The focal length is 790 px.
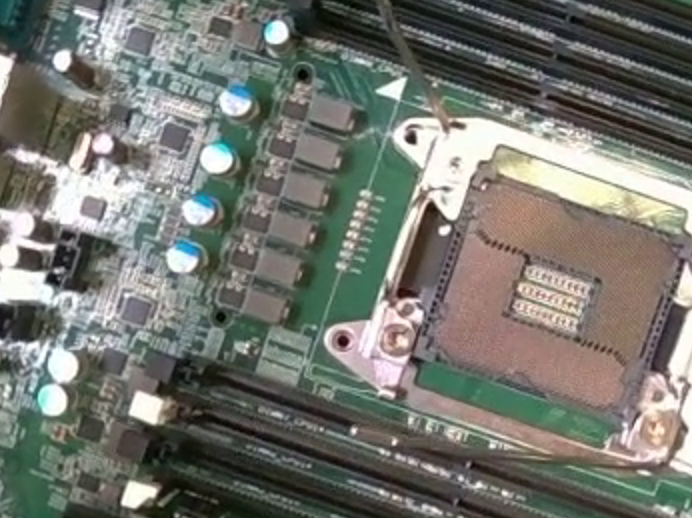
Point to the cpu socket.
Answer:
(551,293)

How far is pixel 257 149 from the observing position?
0.687 ft

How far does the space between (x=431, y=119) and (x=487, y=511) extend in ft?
0.335

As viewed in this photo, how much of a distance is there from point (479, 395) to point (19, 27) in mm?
152

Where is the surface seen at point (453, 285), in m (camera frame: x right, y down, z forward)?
(0.028, 0.007, 0.204)

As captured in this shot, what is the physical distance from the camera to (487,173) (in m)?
0.203

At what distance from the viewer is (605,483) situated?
200 millimetres

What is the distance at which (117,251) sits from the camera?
20.9 centimetres

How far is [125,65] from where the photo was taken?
21.2 centimetres

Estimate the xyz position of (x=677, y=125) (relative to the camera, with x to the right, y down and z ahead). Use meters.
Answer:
(0.085, -0.034, 0.205)

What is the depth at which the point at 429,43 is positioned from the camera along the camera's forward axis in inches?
8.15

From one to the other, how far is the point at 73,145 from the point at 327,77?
0.069 metres

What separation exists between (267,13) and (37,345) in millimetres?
106

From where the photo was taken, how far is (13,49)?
211 mm

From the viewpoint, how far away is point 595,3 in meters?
0.205
